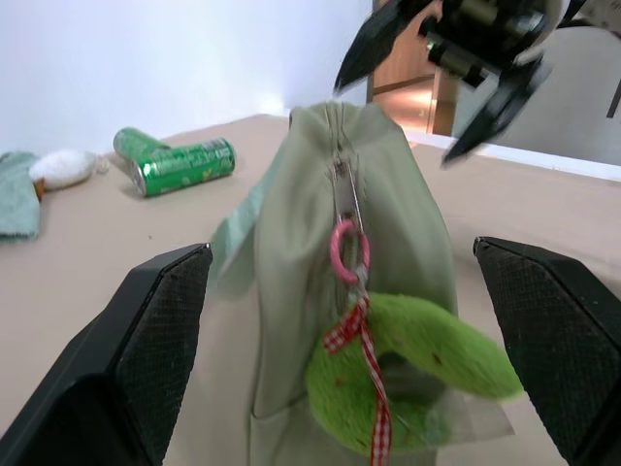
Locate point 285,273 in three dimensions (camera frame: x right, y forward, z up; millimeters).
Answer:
(-9, 134, -14)

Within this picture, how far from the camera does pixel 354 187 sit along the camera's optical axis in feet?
0.497

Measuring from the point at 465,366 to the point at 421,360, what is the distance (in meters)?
0.014

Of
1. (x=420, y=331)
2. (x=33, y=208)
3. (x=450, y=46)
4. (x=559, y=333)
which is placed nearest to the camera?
(x=559, y=333)

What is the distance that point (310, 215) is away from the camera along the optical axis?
0.477ft

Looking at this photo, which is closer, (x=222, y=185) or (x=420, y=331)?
(x=420, y=331)

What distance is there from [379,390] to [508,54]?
186 millimetres

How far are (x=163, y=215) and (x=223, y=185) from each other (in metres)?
0.109

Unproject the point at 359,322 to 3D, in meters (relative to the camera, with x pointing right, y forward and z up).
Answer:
(0.017, 0.134, -0.032)

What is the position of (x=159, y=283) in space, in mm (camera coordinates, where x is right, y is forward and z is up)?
(-29, 72, -10)

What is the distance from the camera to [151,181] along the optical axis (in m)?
0.486

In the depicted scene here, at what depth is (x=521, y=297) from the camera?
8.2 cm

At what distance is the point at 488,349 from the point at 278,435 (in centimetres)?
10.1

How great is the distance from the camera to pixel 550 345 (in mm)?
72

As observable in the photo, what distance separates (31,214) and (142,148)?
16.7cm

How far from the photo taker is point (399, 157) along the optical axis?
0.557ft

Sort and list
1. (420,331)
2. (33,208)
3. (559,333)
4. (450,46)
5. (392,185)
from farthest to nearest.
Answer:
(33,208) > (450,46) > (392,185) > (420,331) > (559,333)

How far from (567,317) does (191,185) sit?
0.524 m

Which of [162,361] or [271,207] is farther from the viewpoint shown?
[271,207]

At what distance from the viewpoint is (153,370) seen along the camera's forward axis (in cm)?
6.6

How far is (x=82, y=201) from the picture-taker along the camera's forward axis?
1.633 ft

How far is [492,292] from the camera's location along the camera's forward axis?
0.098 meters

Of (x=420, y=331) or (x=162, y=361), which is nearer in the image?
(x=162, y=361)
